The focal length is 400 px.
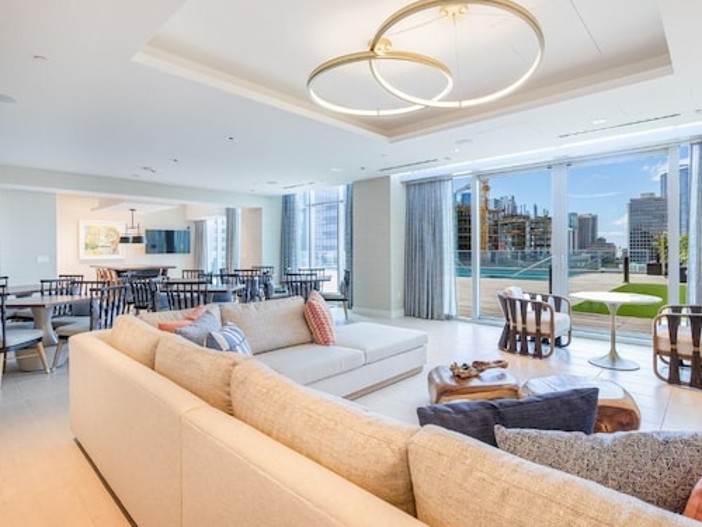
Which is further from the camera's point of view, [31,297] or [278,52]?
[31,297]

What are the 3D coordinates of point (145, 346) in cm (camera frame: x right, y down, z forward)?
(-113, 46, 236)

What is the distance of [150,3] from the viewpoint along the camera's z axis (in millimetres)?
2392

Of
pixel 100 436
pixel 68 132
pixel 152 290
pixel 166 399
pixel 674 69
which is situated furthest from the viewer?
pixel 152 290

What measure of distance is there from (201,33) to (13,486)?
3193mm

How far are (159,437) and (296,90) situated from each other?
347 cm

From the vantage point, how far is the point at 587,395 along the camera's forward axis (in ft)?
4.21

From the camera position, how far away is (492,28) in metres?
2.90

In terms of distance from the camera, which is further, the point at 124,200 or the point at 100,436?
the point at 124,200

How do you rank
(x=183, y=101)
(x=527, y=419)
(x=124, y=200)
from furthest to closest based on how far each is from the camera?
(x=124, y=200) → (x=183, y=101) → (x=527, y=419)

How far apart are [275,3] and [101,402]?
2697 mm

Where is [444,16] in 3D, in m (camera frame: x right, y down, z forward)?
(0.65, -1.70, 2.69)

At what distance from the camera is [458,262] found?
7.54m

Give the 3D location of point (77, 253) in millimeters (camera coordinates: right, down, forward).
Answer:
(-7419, -288, 11696)

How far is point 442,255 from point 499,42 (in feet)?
15.0

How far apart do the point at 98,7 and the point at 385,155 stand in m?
4.10

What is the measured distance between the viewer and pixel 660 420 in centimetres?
303

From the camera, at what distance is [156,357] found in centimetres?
220

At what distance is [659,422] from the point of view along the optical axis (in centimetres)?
300

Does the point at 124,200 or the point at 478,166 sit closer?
the point at 478,166

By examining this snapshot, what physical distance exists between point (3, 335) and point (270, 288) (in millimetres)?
3827

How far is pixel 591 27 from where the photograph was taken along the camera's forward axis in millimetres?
2819

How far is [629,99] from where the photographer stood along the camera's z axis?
11.6ft
